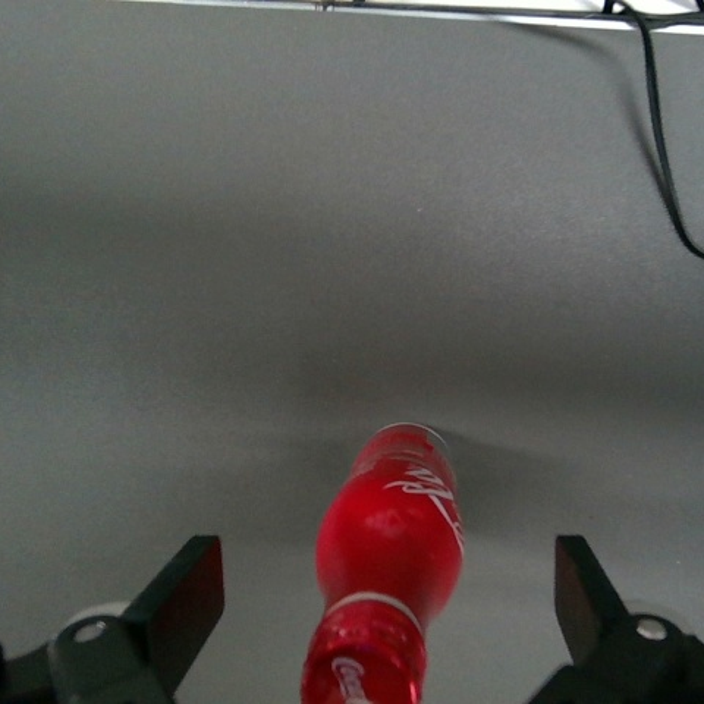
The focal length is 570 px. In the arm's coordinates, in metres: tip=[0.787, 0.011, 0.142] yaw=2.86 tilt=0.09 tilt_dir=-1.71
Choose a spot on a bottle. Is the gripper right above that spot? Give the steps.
Bottle: pixel (389, 546)
Going straight down, the gripper lands at: (384, 535)
Error right in the image ≈ 0.001 m
Error up in the image ≈ -0.004 m
Image right, in the arm's axes = (cos(yaw), sin(yaw)) = (cos(2.86), sin(2.86)) = (-0.961, 0.278)
Image up, in the arm's axes = (-sin(yaw), cos(yaw)) = (-0.278, -0.961)
Move = error right · image right + error up · image up = 0.001 · (-0.961, 0.278) + (-0.004) · (-0.278, -0.961) = (0.000, 0.004) m
Target = tip + move = (0.787, 0.011) + (0.000, 0.004) = (0.787, 0.015) m
Length of the move = √(0.000² + 0.004²) = 0.004 m
Lined up (within 0.02 m)? 0.004 < 0.02, so yes
